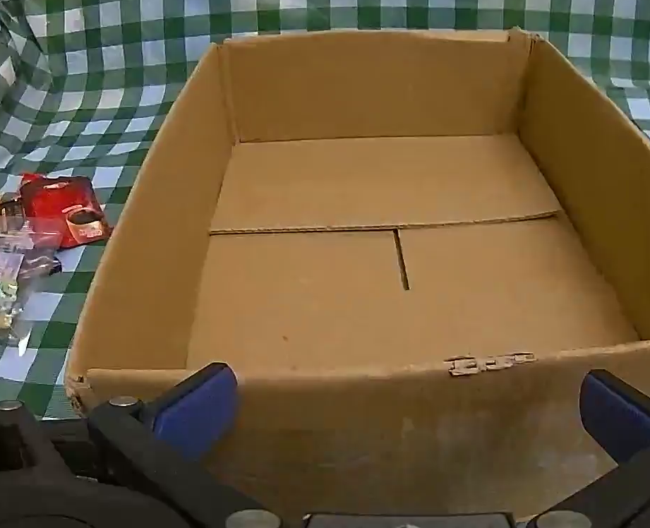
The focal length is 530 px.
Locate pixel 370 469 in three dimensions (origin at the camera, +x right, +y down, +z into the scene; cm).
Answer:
(1.4, 6.8, 16.6)

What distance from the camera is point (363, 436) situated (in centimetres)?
15.7

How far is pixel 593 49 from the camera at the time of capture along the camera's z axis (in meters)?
0.578

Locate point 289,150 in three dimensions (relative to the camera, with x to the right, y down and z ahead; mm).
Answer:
(-33, -99, 460)

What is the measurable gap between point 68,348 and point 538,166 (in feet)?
1.305

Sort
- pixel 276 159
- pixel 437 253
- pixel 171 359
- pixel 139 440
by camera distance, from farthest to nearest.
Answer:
1. pixel 276 159
2. pixel 437 253
3. pixel 171 359
4. pixel 139 440

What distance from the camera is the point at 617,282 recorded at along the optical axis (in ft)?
0.977

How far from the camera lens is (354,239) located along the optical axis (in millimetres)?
373

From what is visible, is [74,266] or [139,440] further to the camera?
[74,266]

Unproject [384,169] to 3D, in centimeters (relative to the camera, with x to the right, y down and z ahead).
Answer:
(4.9, -7.9, 43.2)

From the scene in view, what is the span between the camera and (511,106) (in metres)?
0.439

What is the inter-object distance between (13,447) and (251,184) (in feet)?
1.192

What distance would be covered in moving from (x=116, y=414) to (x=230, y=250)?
28.5cm

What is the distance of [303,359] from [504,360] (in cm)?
17.0

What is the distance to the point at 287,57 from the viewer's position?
0.418m

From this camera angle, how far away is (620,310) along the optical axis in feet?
0.959

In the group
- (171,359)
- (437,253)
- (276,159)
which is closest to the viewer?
(171,359)

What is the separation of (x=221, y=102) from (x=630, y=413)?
0.401m

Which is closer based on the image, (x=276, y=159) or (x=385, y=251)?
(x=385, y=251)

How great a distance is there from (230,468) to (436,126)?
0.372 meters

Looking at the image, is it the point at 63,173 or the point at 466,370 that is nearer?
the point at 466,370

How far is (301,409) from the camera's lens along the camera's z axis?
0.491 feet

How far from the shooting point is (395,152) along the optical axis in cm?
45.1
